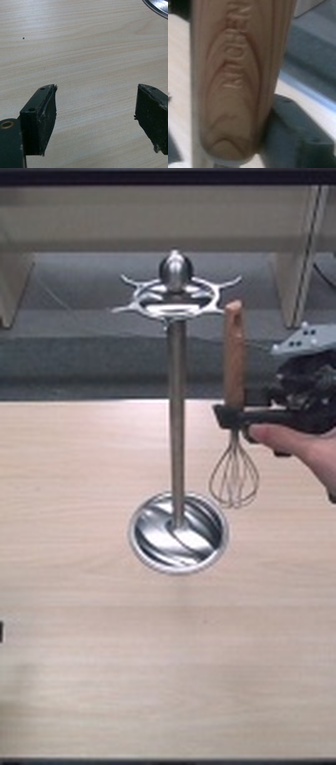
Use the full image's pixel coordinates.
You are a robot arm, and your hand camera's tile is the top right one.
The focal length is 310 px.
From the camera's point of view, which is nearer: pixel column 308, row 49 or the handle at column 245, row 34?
The handle at column 245, row 34, it seems.
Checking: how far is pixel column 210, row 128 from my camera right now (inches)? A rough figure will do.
Roughly 3 in.
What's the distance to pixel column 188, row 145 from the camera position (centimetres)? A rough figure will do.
About 44 cm.
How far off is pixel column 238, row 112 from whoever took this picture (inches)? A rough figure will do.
Close to 3 in.
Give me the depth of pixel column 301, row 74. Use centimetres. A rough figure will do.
Close to 165 cm.
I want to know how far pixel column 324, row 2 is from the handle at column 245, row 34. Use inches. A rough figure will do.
They're about 88 in apart.
